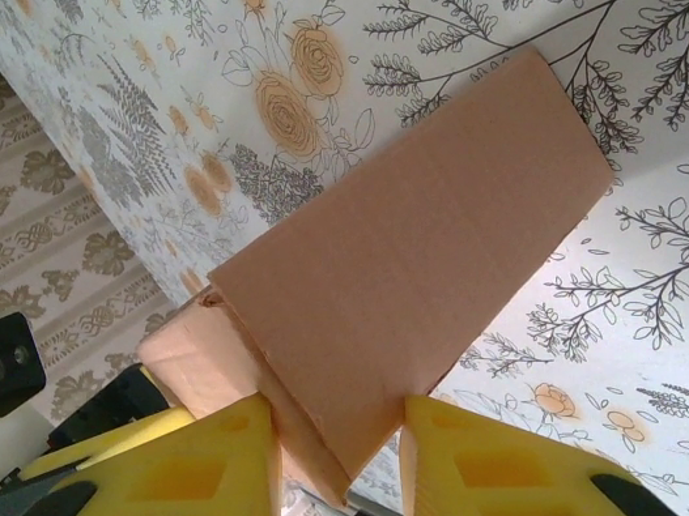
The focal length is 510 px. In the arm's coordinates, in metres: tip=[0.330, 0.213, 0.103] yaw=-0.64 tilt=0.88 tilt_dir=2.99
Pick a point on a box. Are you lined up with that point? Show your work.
Box: at (424, 268)
Where the gripper would land if lowered straight down: (342, 421)
Offset right in the picture: about -0.006 m (as if seen from straight overhead; perspective puts the point's pixel right of the landing spot)
Offset up in the picture: about 0.013 m
Picture right, in the arm's axes = (cos(yaw), sin(yaw)) = (cos(-0.64), sin(-0.64)) = (0.802, -0.597)
Picture up, in the arm's axes = (-sin(yaw), cos(yaw)) = (0.597, 0.802)
Move = offset right * picture right + offset up * picture up = -0.006 * (0.802, -0.597) + 0.013 * (0.597, 0.802) = (0.003, 0.014) m
Target = tip + move = (0.330, 0.213) + (0.003, 0.014) = (0.333, 0.227) m
Distance to move = sqrt(0.003^2 + 0.014^2) = 0.014 m
Lined up (within 0.02 m)? 0.014 < 0.02, so yes
